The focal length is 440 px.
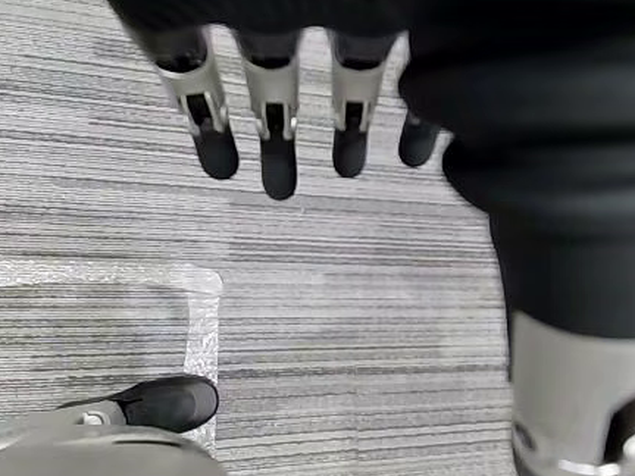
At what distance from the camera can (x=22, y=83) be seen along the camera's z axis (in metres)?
0.556

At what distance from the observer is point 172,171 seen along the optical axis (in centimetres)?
57.9

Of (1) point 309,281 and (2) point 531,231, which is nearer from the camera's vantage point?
(2) point 531,231

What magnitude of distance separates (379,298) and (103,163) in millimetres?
396

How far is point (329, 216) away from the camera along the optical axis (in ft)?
2.023

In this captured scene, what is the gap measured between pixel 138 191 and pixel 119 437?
1.362 feet

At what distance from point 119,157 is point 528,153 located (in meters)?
0.591

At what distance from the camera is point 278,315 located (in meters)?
0.576

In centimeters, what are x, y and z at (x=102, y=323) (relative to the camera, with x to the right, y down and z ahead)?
(-25.5, 10.3, 52.9)

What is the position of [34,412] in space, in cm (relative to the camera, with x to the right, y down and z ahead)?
(-31.9, 19.7, 50.0)

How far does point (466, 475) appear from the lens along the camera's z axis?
0.597 meters

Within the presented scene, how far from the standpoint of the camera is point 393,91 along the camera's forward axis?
2.218ft

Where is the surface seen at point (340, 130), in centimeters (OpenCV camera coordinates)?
(1.0, -4.4, 18.4)

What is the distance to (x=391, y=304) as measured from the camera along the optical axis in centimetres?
61.5

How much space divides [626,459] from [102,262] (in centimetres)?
56.5

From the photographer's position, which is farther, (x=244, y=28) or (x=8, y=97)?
(x=8, y=97)

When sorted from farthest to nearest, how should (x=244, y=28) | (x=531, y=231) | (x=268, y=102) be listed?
(x=268, y=102) → (x=244, y=28) → (x=531, y=231)

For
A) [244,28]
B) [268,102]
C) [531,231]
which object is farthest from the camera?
[268,102]

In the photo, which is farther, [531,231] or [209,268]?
[209,268]

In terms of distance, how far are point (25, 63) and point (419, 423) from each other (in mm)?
680

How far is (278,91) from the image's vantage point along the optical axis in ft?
0.471

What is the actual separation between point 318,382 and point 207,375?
5.54 inches

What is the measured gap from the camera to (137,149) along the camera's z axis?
574 mm
